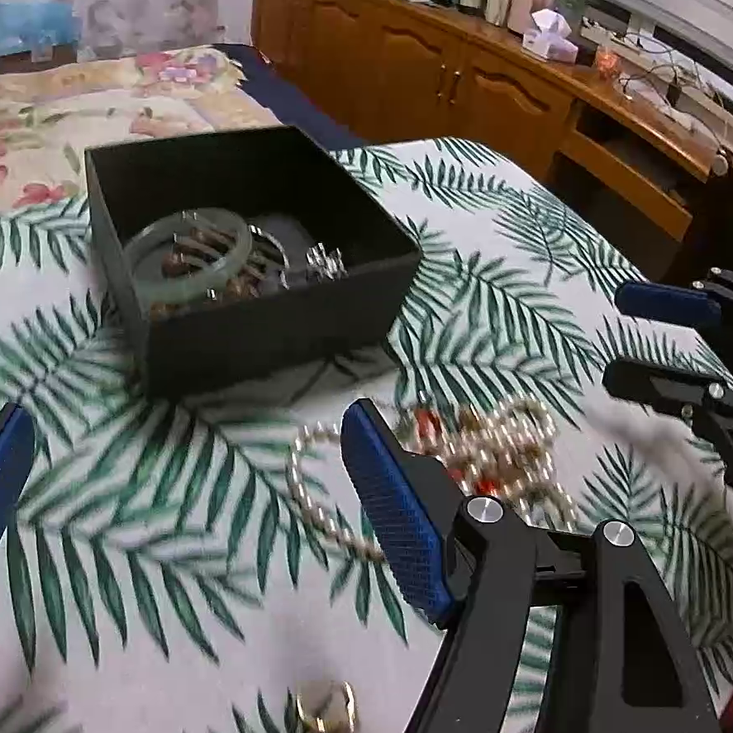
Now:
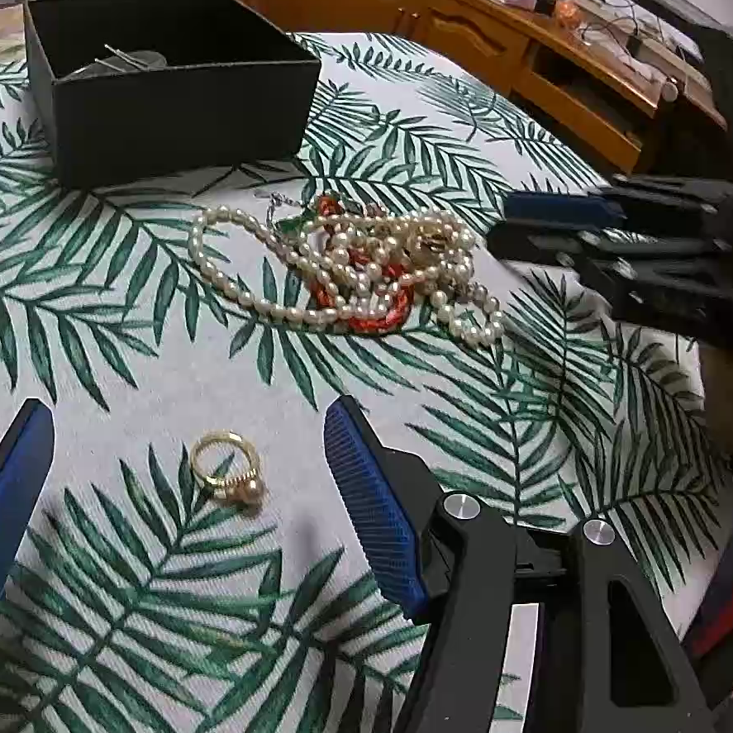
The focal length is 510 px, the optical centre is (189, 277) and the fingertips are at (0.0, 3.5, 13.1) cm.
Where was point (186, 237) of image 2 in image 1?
[284, 464]
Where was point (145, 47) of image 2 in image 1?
[219, 204]
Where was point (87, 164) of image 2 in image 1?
[177, 382]
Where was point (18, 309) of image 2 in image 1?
[119, 559]
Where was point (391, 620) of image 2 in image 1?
out of view
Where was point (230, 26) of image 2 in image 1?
[312, 176]
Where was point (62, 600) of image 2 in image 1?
out of view
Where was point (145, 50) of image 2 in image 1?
[219, 209]
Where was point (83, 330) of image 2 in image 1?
[189, 583]
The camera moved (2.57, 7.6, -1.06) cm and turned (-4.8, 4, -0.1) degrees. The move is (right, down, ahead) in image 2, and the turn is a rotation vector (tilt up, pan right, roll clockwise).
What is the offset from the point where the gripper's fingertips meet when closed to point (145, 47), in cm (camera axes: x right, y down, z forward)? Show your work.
In image 1: (219, 204)
Lens distortion: too large to triangulate
Depth ≈ 30.8 cm
Right of the camera ≈ -2.9 cm
Down from the camera ≈ -15.0 cm
From the fingertips = (right, down, depth) - fingertips = (-2.9, -15.0, 30.8) - (0.0, 3.5, 13.1) = (-2.9, -18.5, 17.7) cm
Between the fingers? no
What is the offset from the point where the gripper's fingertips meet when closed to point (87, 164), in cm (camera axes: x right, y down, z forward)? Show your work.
In image 1: (177, 382)
Lens distortion: small
Corrected for the turn = (177, 382) rotated by (4.8, -4, 0.1) degrees = (141, 338)
Parallax in y = 338 - 164 = 174 px
Pixels from centre = 338 - 277 = 61 px
Depth = (focal length × move down - pixels from centre × move ahead) / parallax = (510 × 7.6 - 61 × (-1.06)) / 174 = (3876 - (-64.66)) / 174 = 3940.66 / 174 = 22.6 cm
Right of the camera ≈ -4.7 cm
Down from the camera ≈ -5.2 cm
From the fingertips = (right, down, depth) - fingertips = (-4.7, -5.2, 22.6) - (0.0, 3.5, 13.1) = (-4.7, -8.7, 9.5) cm
Between the fingers? no
